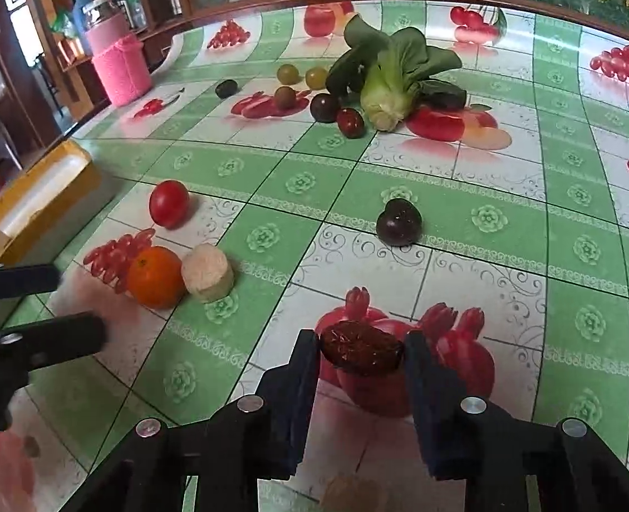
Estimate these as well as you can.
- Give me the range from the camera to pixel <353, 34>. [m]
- 0.248 metres
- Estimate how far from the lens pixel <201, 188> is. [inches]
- 9.9 inches
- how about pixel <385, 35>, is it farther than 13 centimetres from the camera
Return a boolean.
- true
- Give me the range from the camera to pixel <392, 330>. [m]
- 0.156 metres
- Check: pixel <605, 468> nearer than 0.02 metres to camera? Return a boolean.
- false
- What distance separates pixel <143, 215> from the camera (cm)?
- 24.7 centimetres
